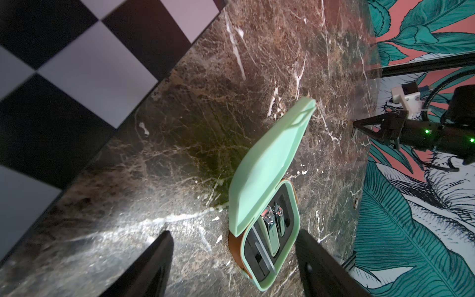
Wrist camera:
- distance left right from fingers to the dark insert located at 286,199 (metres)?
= right by 0.073
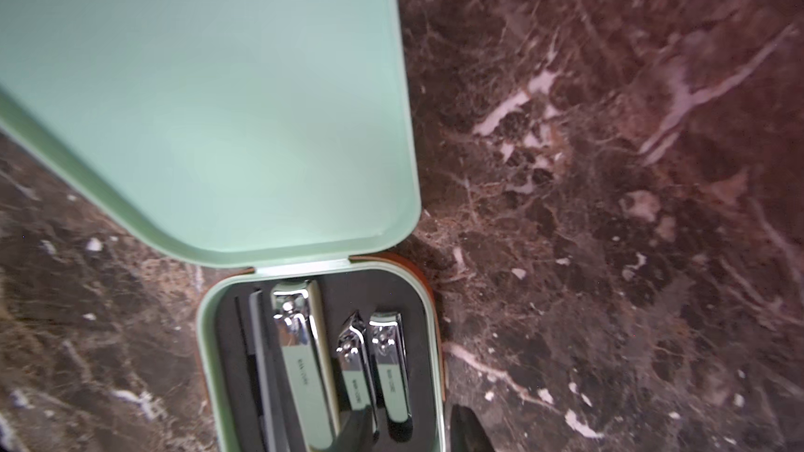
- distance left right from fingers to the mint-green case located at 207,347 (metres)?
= left by 0.093
